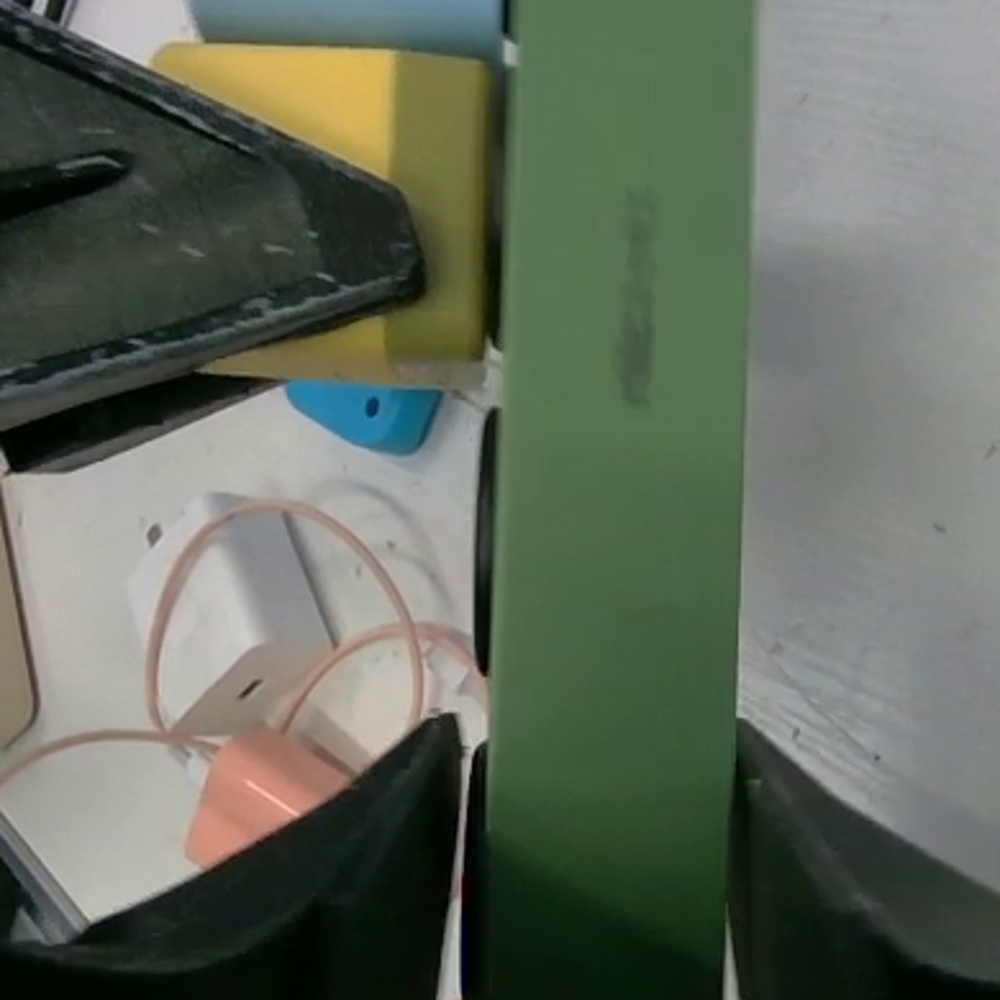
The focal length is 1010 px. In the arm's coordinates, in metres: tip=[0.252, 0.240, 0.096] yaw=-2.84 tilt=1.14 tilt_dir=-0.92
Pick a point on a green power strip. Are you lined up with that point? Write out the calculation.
Green power strip: at (629, 196)
Going straight down, the gripper lands at: (819, 750)
Offset right in the image ≈ 0.029 m, ignoring height (the point only appears left of the landing spot because of the viewpoint)
Offset up in the image ≈ 0.061 m
Image right, in the arm's axes = (cos(yaw), sin(yaw)) = (cos(-2.84), sin(-2.84)) = (-0.955, -0.297)
Image up, in the arm's axes = (-sin(yaw), cos(yaw)) = (0.297, -0.955)
Move = offset right · image right + offset up · image up = 0.029 · (-0.955, -0.297) + 0.061 · (0.297, -0.955) = (-0.010, -0.067) m
Target = tip + move = (0.252, 0.240) + (-0.010, -0.067) = (0.242, 0.173) m
Distance to move = √((-0.010)² + (-0.067)²) = 0.068 m
Lined up (within 0.02 m)? 0.068 ≥ 0.02, so no
